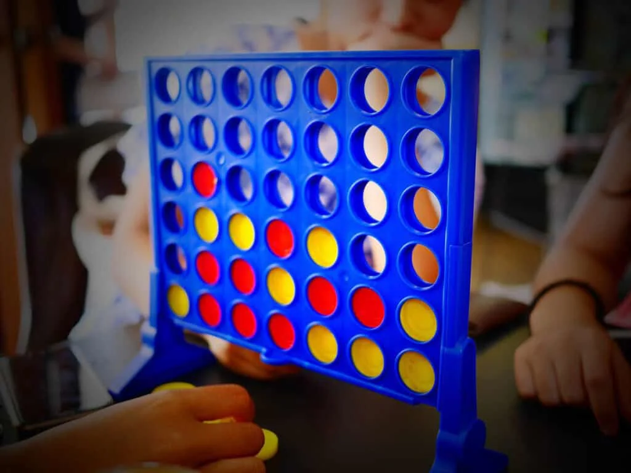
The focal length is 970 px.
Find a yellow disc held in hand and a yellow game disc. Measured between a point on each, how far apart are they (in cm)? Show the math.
Yellow disc held in hand: at (174, 387), depth: about 67.1 cm
Yellow game disc: at (418, 320), depth: about 54.9 cm
Difference in the image plane: about 16.5 cm
Depth difference = 67.1 - 54.9 = 12.2 cm
Total distance = sqrt(difference in the image plane^2 + depth difference^2) = sqrt(16.5^2 + 12.2^2) = 20.5 cm
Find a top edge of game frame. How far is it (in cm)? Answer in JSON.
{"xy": [326, 54], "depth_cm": 53.6}
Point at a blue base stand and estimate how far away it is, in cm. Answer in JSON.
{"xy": [158, 355], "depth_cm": 68.1}
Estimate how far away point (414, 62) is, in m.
0.508
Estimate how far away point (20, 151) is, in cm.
73.9
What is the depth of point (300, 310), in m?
0.595
